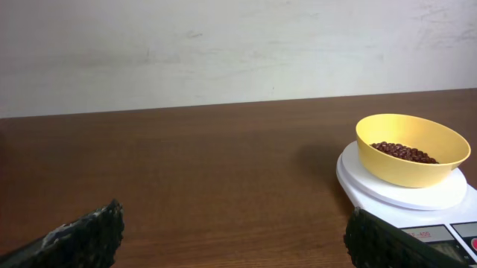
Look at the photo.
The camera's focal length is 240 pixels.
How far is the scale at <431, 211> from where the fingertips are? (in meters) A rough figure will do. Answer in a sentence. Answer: From the end effector fingertips to the scale at <431, 211> it is 0.29m.
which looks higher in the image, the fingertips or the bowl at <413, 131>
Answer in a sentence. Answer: The bowl at <413, 131> is higher in the image.
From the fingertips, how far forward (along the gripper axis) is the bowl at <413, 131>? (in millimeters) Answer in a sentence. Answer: Measured along the approach axis, the fingertips are short of the bowl at <413, 131> by 238mm.
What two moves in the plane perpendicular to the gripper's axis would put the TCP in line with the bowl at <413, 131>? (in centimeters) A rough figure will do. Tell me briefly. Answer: You'd move 25cm right and 7cm down.
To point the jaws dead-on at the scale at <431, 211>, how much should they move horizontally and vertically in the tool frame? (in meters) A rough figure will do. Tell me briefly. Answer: Move 0.22m right and 0.13m down.
